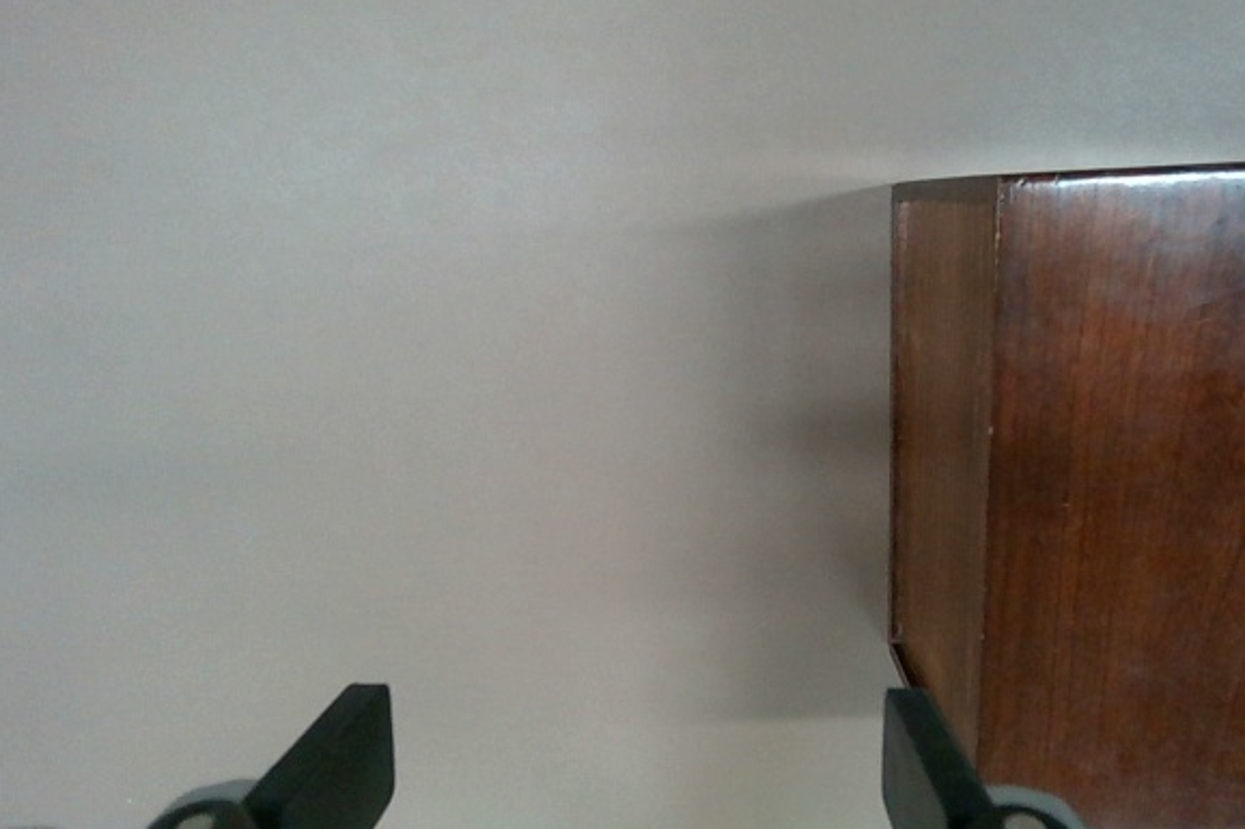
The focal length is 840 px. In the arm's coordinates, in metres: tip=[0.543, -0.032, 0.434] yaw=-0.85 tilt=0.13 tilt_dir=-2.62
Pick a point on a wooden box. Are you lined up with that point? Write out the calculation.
Wooden box: pixel (1157, 515)
Going straight down, the gripper lands at: (690, 372)
Offset right in the image ≈ 0.226 m
Offset up in the image ≈ -0.039 m
Image right, in the arm's axes = (cos(yaw), sin(yaw)) = (cos(-0.85), sin(-0.85)) = (0.660, -0.751)
Image up, in the arm's axes = (-sin(yaw), cos(yaw)) = (0.751, 0.660)
Move = offset right × image right + offset up × image up = 0.226 × (0.660, -0.751) + (-0.039) × (0.751, 0.660) = (0.120, -0.195) m
Target = tip + move = (0.543, -0.032) + (0.120, -0.195) = (0.663, -0.227) m
Length of the move = √(0.120² + (-0.195)²) = 0.229 m
Lined up (within 0.02 m)? 0.229 ≥ 0.02, so no
